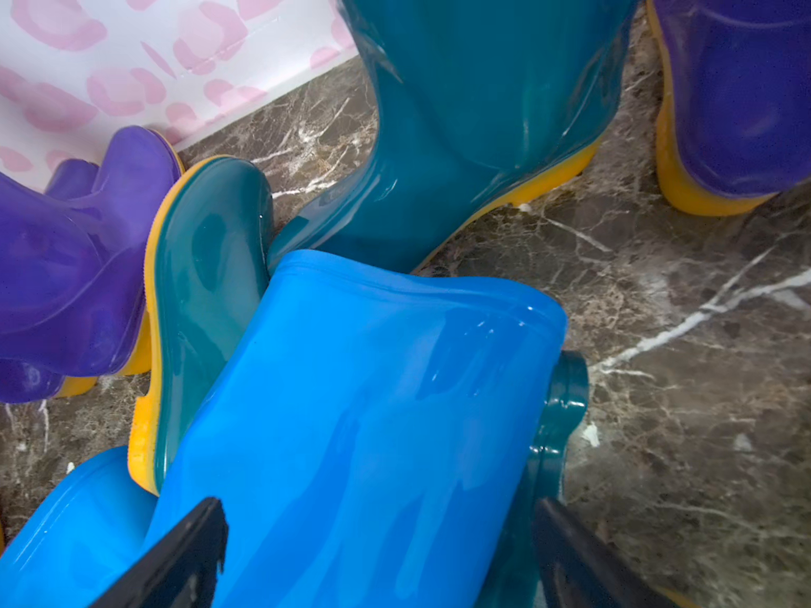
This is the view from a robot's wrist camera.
With respect to the gripper tips, the lateral displacement of the blue shaft at (365, 381) is 5 millimeters to the left.
The along-axis distance from the fingertips to the blue shaft at (365, 381) works out to 63 millimeters.
